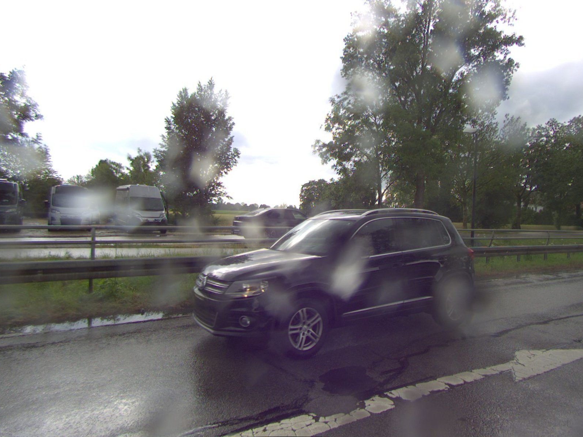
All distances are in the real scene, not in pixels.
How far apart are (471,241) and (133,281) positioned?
21.6 feet

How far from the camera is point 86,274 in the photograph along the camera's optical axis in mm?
5824

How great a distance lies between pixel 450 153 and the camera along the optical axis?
41429mm

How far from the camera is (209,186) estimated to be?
3171 centimetres

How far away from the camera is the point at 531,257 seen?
1381cm

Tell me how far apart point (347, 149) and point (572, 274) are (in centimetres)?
2105

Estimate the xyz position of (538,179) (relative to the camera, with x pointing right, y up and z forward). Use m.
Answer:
(30.25, 4.57, 44.11)

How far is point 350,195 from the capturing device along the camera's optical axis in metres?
32.5

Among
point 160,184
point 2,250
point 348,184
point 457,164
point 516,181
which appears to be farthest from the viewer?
point 516,181

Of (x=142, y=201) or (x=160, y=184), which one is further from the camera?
(x=160, y=184)

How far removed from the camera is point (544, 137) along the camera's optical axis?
46.1 metres

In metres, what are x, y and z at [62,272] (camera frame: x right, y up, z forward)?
(-3.64, -0.82, 5.66)

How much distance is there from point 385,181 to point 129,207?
2207cm

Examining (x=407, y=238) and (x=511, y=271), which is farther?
(x=511, y=271)

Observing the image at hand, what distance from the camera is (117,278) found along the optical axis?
24.4ft

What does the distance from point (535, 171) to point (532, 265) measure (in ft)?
130

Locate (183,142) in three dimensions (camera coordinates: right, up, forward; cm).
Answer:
(-945, 637, 3147)

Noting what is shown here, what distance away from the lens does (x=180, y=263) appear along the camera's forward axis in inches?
263

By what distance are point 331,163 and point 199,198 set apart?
12.8m

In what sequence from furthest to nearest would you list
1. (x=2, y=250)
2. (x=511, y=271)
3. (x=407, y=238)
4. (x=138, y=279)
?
(x=511, y=271) → (x=2, y=250) → (x=138, y=279) → (x=407, y=238)

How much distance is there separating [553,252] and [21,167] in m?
61.2

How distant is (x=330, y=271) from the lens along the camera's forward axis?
4272mm

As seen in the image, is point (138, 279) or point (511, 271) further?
point (511, 271)
